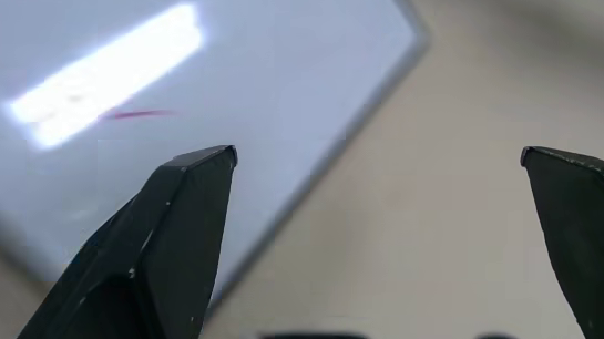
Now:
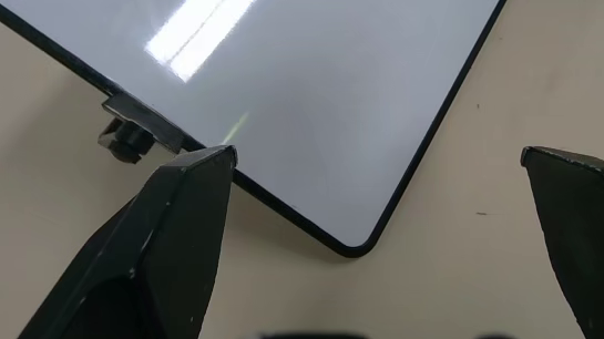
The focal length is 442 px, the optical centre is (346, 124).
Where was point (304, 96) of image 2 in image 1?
[131, 181]
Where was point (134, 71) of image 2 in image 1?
out of view
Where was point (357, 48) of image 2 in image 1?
[209, 137]
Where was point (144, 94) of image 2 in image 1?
out of view
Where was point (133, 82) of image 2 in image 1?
out of view
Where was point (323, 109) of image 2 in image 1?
hidden
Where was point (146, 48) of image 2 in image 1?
out of view
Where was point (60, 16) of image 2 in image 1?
out of view
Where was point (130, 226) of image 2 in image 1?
on the gripper
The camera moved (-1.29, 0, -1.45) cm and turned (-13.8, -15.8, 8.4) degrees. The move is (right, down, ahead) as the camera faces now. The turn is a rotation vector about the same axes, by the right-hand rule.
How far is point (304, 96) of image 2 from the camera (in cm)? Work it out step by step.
Same point in image 1: (131, 181)
Lens distortion: small
Without the rotation = (131, 181) rotated by (13.8, 15.8, -8.4) degrees = (270, 93)
Shift in x = 270 - 304 = -34 px
Pixels from centre = 270 - 346 = -76 px
Depth = (focal length · move right - pixels from centre · move ahead) / shift = (442 · (-1.29) - (-76) · (-1.45)) / (-34) = (-570.18 - 110.2) / (-34) = -680.38 / (-34) = 20.0 cm
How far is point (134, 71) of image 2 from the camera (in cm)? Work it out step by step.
Same point in image 1: out of view, so can't triangulate
Depth ≈ 16.8 cm
